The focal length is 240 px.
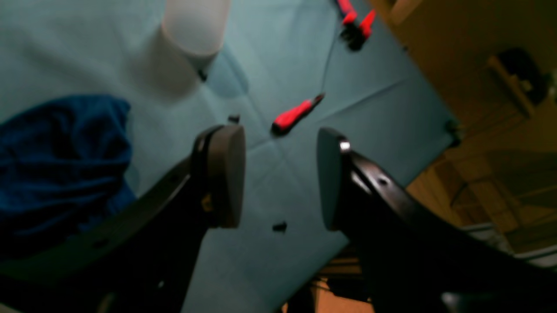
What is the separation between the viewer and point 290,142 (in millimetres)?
338

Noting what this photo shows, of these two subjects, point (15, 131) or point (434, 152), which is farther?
point (434, 152)

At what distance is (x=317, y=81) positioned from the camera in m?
0.425

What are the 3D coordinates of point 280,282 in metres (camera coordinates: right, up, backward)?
(0.002, -0.136, -0.256)

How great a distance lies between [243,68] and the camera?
357mm

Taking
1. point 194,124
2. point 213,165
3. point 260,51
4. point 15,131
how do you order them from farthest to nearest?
point 260,51 → point 194,124 → point 15,131 → point 213,165

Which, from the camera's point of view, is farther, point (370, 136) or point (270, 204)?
point (370, 136)

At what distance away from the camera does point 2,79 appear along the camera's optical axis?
212 mm

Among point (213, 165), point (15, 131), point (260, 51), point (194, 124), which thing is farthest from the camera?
point (260, 51)

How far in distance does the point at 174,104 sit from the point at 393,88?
1.542ft

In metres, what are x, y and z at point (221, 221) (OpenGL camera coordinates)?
(-0.022, -0.025, -0.092)

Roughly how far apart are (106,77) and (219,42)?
0.150 metres

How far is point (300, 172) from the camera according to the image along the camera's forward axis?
325 millimetres

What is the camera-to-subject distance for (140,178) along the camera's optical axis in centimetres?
23.4

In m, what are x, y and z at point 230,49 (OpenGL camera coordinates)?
(-0.073, 0.162, -0.361)

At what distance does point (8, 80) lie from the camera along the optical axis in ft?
0.702

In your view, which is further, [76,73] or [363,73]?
[363,73]

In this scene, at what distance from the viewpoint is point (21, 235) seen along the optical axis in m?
0.163

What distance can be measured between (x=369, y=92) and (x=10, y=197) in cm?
52.1

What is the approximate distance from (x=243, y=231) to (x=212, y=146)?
0.642 ft

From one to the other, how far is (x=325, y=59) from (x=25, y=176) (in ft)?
1.482

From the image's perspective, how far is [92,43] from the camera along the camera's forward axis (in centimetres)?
26.6

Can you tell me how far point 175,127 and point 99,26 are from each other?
15.2 centimetres
